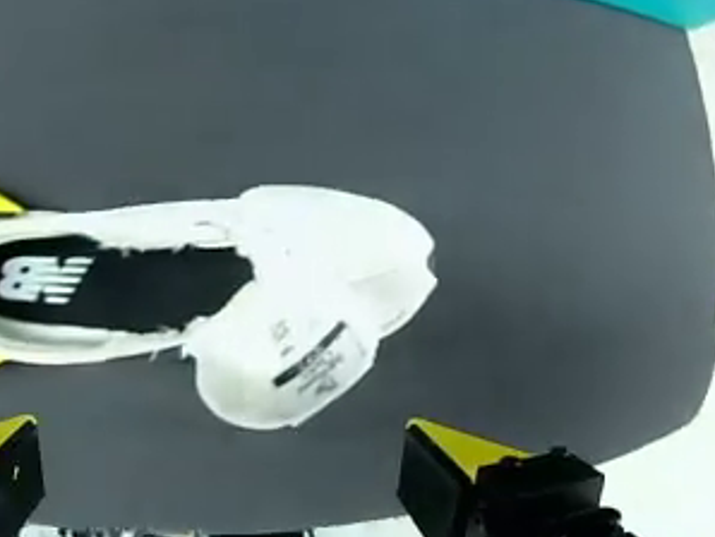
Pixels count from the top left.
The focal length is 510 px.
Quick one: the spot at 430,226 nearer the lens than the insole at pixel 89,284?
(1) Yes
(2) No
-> (2) No
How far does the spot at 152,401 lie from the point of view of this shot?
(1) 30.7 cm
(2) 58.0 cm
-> (1) 30.7 cm
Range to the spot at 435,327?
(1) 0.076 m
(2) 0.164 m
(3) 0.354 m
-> (3) 0.354 m
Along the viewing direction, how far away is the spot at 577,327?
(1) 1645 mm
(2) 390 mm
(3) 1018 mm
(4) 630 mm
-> (2) 390 mm
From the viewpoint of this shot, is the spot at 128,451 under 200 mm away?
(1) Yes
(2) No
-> (2) No
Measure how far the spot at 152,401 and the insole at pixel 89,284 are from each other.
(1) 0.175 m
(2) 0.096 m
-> (2) 0.096 m
